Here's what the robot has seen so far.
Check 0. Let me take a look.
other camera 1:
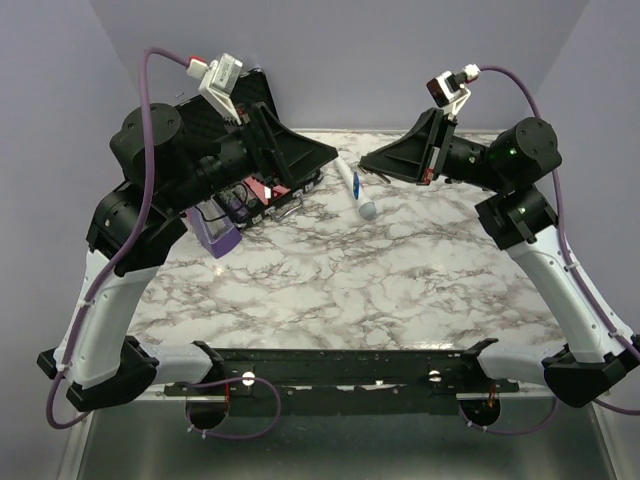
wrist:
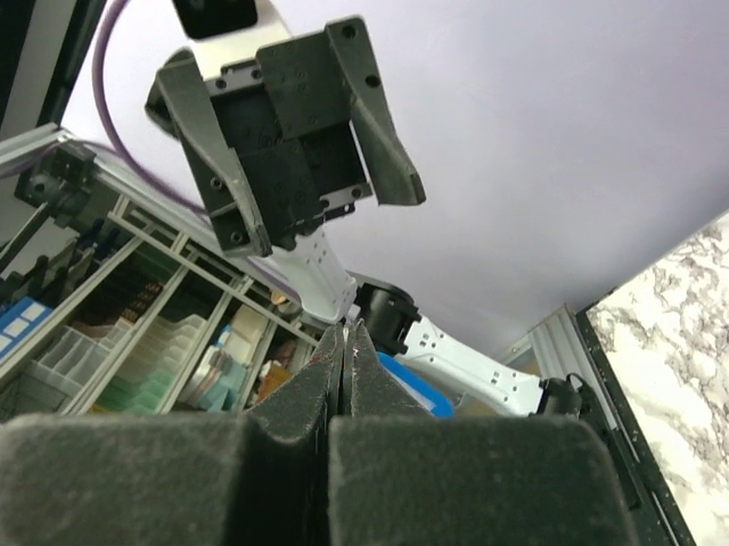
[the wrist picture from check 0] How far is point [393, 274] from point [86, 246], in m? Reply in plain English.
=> The distance is about 2.33 m.
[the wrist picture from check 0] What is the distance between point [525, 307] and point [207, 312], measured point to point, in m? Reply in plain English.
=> Estimated: 2.23 m.
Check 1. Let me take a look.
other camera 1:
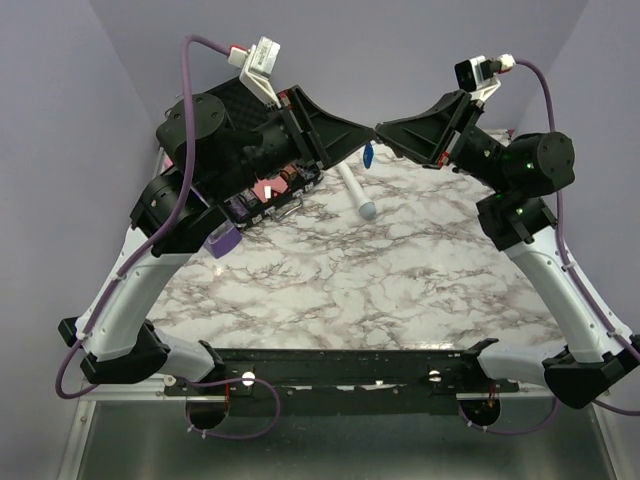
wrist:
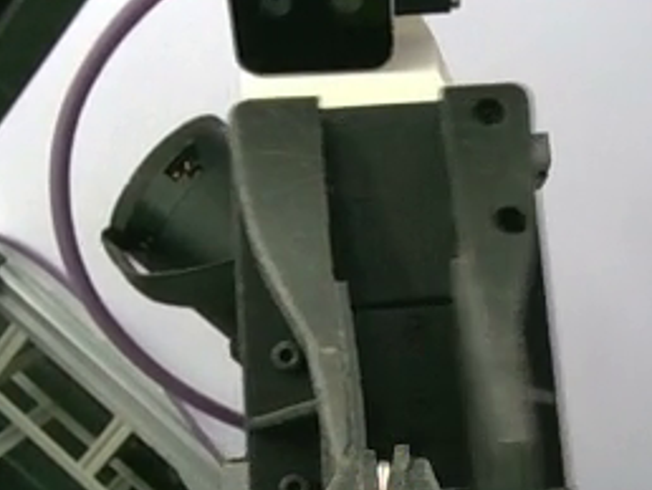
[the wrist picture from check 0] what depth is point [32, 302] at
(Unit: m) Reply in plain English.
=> The depth is 2.00 m.
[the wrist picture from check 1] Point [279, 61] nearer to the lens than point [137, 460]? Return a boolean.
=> true
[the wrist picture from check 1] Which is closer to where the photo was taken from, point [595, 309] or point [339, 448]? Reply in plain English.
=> Point [339, 448] is closer to the camera.
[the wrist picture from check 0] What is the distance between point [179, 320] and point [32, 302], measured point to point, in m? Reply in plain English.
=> It's about 0.72 m.
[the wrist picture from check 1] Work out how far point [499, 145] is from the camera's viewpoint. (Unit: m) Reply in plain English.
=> It's roughly 0.23 m from the lens.
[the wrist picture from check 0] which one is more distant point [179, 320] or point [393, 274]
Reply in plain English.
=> Point [179, 320] is more distant.
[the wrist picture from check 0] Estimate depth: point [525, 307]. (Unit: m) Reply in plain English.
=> I'd estimate 0.88 m.
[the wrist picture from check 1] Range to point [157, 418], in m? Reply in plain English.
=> Approximately 0.86 m.
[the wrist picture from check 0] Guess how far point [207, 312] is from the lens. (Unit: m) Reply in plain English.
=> I'd estimate 2.70 m.
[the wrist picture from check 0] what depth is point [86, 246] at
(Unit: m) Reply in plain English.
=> Point [86, 246] sits about 2.51 m away.
